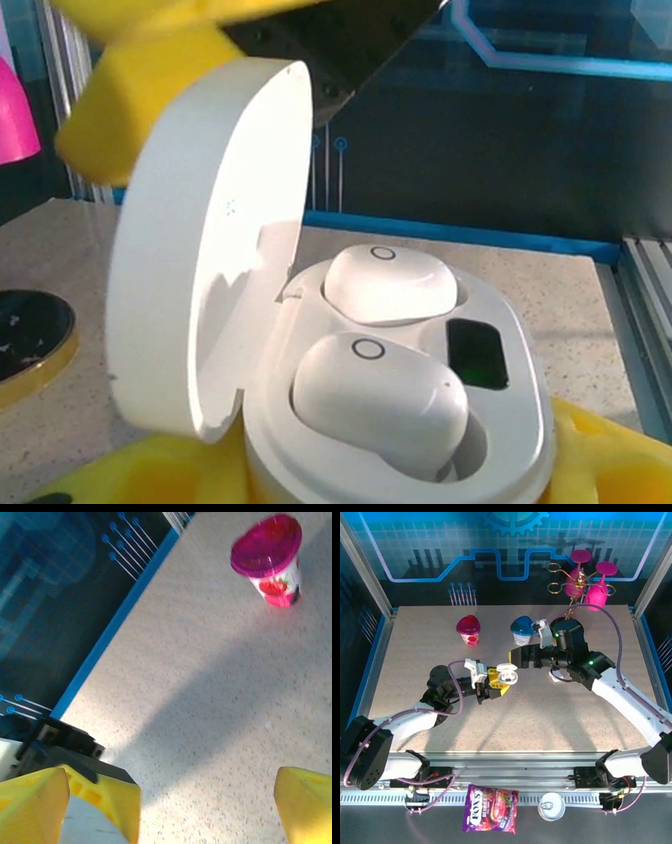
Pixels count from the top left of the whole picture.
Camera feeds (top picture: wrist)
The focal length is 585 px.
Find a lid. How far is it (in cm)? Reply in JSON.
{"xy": [204, 270], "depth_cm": 5.9}
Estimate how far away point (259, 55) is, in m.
0.173
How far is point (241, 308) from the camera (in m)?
0.077
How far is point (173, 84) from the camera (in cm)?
15.1
